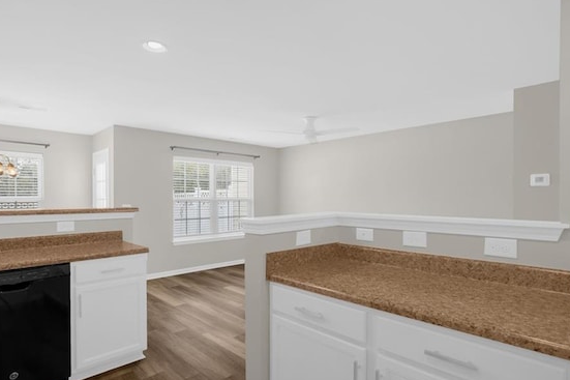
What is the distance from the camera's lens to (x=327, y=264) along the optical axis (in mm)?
1952

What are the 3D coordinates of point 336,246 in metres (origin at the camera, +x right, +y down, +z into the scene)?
(0.34, 0.38, 2.13)

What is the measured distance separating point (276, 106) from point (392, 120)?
184 centimetres

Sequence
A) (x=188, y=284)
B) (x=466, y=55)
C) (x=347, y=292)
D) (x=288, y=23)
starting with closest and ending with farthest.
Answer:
(x=347, y=292)
(x=288, y=23)
(x=466, y=55)
(x=188, y=284)

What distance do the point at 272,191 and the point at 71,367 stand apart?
530 centimetres

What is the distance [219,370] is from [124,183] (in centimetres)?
352

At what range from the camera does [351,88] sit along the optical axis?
334 cm

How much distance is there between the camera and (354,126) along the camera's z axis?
517 cm

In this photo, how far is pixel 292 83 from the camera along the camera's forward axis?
3.19m

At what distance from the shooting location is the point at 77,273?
7.40 ft

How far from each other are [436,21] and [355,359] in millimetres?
2040

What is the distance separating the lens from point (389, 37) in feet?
7.51

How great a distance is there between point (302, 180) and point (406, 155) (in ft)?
7.45

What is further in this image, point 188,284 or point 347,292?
point 188,284

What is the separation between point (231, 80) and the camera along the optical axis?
3098mm

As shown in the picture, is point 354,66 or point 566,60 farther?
point 354,66

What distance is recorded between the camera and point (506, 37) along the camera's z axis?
231 cm

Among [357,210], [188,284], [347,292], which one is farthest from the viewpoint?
[357,210]

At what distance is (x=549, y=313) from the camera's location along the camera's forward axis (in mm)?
1167

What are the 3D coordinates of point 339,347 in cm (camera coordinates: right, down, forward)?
(25, 70, 143)

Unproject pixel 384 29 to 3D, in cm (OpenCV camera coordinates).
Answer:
(66, -106, 218)

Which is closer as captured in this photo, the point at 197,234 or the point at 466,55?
the point at 466,55

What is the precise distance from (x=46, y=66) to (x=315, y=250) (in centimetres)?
270
